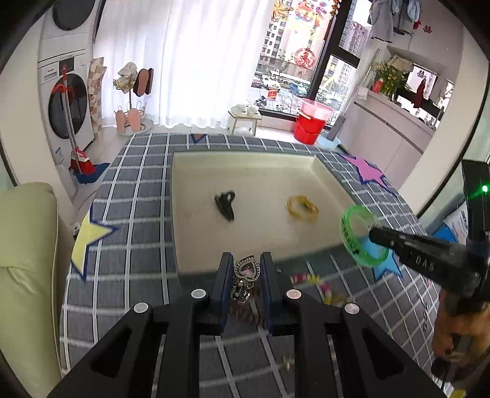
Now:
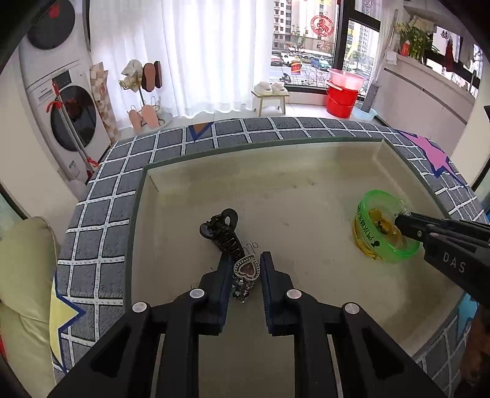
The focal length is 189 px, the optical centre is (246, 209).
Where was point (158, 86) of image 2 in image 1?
[147, 92]
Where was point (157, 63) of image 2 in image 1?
[151, 70]
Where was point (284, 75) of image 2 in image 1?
[261, 97]
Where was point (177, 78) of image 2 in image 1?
[165, 88]
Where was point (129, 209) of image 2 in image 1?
[155, 175]
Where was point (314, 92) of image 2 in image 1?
[284, 119]
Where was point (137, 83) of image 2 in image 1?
[129, 85]
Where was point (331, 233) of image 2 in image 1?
[271, 197]
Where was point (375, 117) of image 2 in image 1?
[339, 145]
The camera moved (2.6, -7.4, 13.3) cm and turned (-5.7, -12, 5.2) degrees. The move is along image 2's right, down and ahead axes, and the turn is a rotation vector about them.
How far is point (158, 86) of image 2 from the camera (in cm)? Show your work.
Match in image 1: (147, 92)
Lens distortion: too large to triangulate
Estimated depth ≈ 118.2 cm
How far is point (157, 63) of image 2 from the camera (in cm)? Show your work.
Match in image 1: (151, 70)
Lens distortion: too large to triangulate
Estimated depth ≈ 103.4 cm
